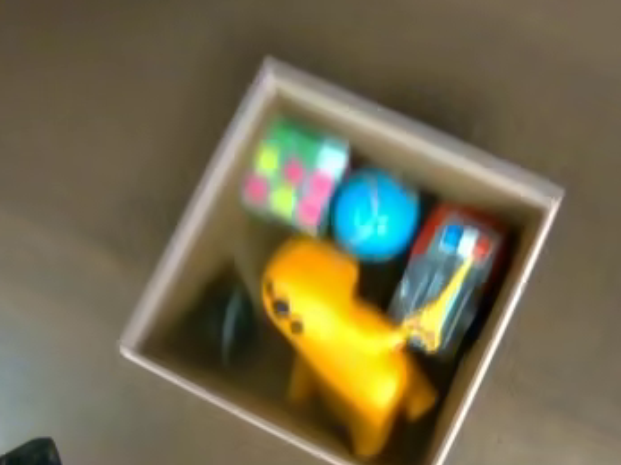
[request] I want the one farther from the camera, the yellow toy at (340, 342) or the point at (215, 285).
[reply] point at (215, 285)
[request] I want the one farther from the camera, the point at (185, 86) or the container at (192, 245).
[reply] point at (185, 86)
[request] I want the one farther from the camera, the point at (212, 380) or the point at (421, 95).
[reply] point at (421, 95)
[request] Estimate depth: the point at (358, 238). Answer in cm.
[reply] 37.9
